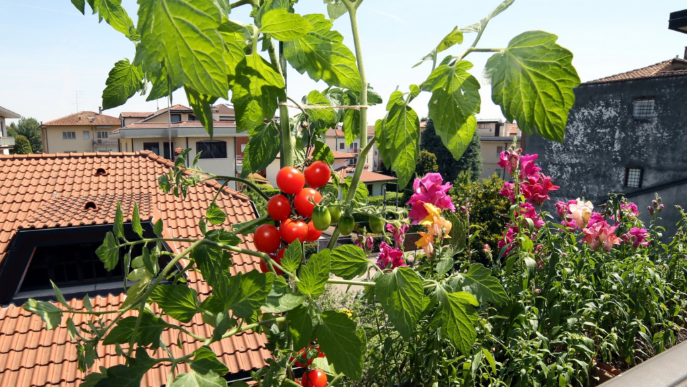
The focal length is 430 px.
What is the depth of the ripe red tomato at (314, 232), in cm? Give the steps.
Endpoints: (312, 220), (312, 242)
Actual size ≈ 3.6 cm
Size in the image = 242 - 220 = 22 px
Distance from the camera = focal length × actual size / size in the image = 430 × 3.6 / 22 = 70.4 cm
